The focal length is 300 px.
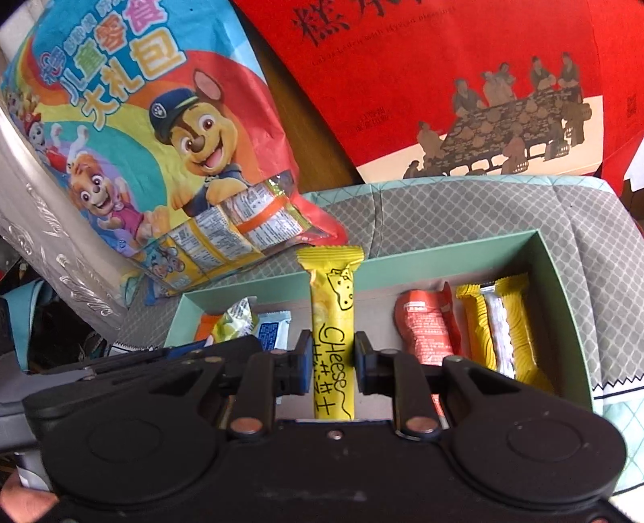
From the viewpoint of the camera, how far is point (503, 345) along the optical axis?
0.189 m

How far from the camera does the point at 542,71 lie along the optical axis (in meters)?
0.211

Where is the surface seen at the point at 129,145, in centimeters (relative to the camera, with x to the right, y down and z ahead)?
(-25.4, -15.0, 28.7)

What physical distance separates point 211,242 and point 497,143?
0.371 m

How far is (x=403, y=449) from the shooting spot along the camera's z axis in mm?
49

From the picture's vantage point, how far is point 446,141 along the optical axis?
1.013 feet

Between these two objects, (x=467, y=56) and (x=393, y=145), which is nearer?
(x=467, y=56)

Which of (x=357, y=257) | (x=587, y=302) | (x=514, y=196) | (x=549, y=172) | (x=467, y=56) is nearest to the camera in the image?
(x=357, y=257)

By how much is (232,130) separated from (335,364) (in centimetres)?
27.5

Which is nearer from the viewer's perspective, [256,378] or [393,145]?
[256,378]

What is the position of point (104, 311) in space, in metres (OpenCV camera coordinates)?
(-0.500, 0.099, 0.507)

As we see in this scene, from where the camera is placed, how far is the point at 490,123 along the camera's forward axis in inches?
11.00

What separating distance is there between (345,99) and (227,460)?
317 mm

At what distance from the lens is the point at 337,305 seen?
0.445ft

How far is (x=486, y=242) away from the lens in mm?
216

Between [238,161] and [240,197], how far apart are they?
4.1cm

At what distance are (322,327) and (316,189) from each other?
0.307m

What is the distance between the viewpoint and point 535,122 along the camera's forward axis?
26.4 cm

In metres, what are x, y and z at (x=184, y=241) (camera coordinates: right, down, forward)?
(-0.192, -0.031, 0.353)

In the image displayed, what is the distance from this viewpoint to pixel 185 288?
41.4 cm

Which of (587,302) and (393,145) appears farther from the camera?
(393,145)

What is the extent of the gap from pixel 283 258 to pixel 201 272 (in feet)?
0.426

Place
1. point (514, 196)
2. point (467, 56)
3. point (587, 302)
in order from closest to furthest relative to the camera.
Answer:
point (587, 302) < point (467, 56) < point (514, 196)
